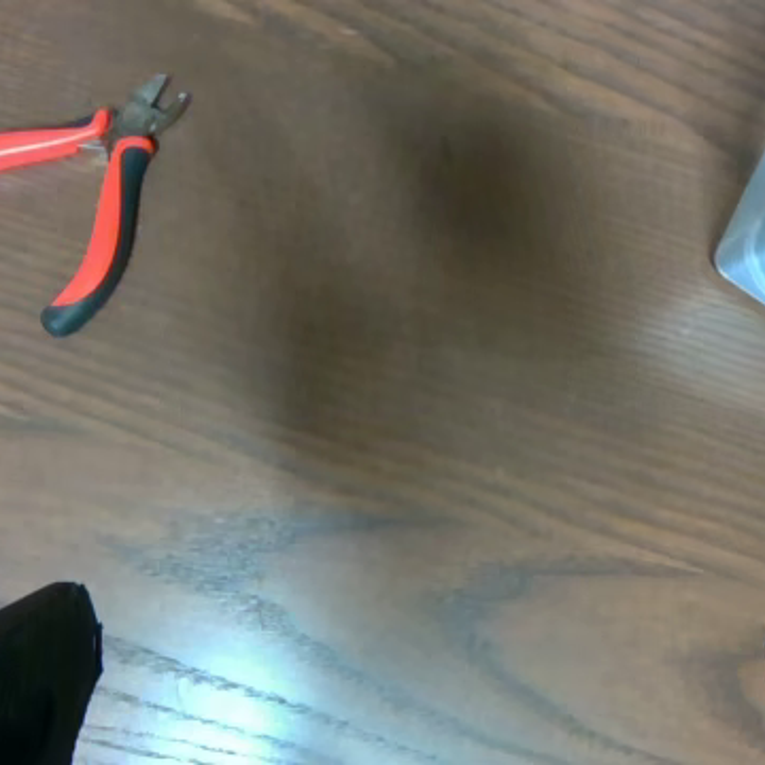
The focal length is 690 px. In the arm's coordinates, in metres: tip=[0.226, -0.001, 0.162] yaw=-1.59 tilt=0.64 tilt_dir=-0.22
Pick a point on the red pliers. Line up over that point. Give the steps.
Red pliers: pixel (122, 128)
Going straight down, the gripper lands at: (365, 546)
Offset right in the image ≈ -0.101 m
Offset up in the image ≈ 0.161 m
Image right, in the arm's axes = (cos(yaw), sin(yaw)) = (cos(-1.59), sin(-1.59)) = (-0.019, -1.000)
Image up, in the arm's axes = (-sin(yaw), cos(yaw)) = (1.000, -0.019)
Move = offset right × image right + offset up × image up = -0.101 × (-0.019, -1.000) + 0.161 × (1.000, -0.019) = (0.163, 0.098) m
Target = tip + move = (0.226, -0.001) + (0.163, 0.098) = (0.389, 0.097) m
Length of the move = √(0.163² + 0.098²) = 0.190 m
Lined up before the move (within 0.02 m)? 0.190 ≥ 0.02, so no
